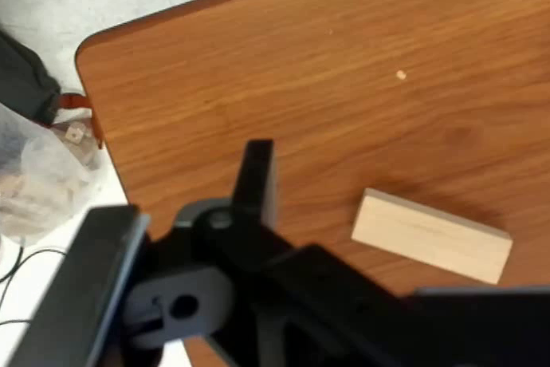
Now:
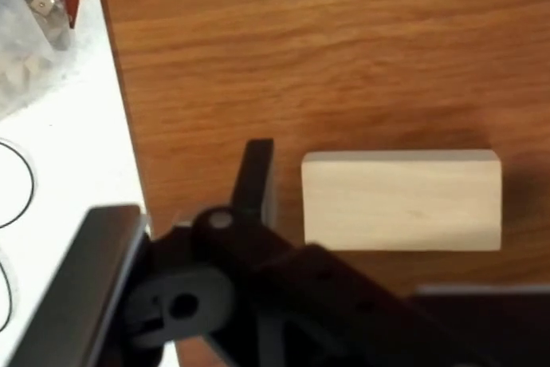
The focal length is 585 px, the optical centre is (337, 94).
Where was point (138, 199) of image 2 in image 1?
hidden
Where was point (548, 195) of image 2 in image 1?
hidden
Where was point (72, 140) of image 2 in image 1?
hidden
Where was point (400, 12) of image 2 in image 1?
hidden
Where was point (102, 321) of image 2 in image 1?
on the gripper
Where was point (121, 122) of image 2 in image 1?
hidden
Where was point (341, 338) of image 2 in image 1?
on the gripper
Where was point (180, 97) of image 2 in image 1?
hidden
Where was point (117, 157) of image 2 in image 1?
hidden
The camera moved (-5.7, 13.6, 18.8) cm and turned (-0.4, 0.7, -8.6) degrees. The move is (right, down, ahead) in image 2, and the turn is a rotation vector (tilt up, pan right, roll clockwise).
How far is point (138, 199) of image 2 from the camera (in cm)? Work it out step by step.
Same point in image 1: hidden, so can't triangulate
Depth by eye ≈ 102.6 cm
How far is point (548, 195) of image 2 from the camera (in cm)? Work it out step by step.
Same point in image 1: hidden, so can't triangulate
Depth by eye ≈ 19.5 cm
